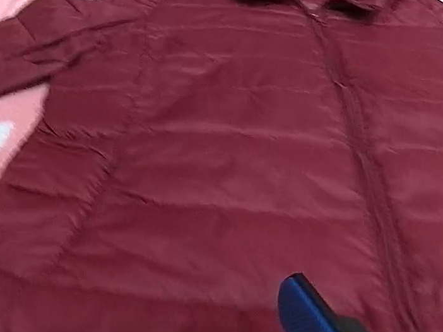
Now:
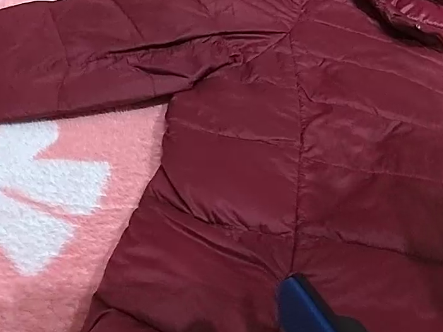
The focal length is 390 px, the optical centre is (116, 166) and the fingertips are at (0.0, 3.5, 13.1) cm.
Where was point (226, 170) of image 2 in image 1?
[81, 109]
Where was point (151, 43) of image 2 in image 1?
[41, 44]
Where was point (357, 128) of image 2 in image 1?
[185, 69]
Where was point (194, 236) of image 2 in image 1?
[57, 145]
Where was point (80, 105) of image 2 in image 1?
out of view
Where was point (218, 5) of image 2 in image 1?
[91, 10]
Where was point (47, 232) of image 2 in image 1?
out of view
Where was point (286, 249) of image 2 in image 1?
[116, 143]
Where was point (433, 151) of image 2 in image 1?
[252, 71]
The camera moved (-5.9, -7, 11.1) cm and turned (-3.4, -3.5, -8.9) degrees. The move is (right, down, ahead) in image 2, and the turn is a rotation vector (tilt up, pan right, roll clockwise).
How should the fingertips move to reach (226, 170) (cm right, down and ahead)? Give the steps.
Match in image 1: (81, 109)
Lens distortion: small
Without the rotation = (81, 109) rotated by (3.4, 3.5, 8.9) degrees = (116, 82)
Disparity in x = 116 - 226 = -110 px
Pixels from centre = 116 - 116 = 0 px
Depth = (focal length * move right - pixels from centre * move ahead) / disparity = (390 * (-5.9) - 0 * 11.1) / (-110) = (-2301 - 0) / (-110) = -2301 / (-110) = 20.9 cm
Right of the camera = (x - centre x) * depth / focal length = (226 - 116) * 20.9 / 390 = 5.9 cm
Down from the camera = (y - centre y) * depth / focal length = (170 - 166) * 20.9 / 390 = 0.2 cm
From the fingertips = (right, down, depth) - fingertips = (5.9, 0.2, 20.9) - (0.0, 3.5, 13.1) = (5.9, -3.3, 7.8) cm
Between the fingers? no
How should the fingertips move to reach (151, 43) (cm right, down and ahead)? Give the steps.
Match in image 1: (41, 44)
Lens distortion: too large to triangulate
Estimated depth ~ 27.5 cm
Right of the camera ~ 2.6 cm
Down from the camera ~ -9.0 cm
From the fingertips = (right, down, depth) - fingertips = (2.6, -9.0, 27.5) - (0.0, 3.5, 13.1) = (2.6, -12.5, 14.4) cm
Between the fingers? no
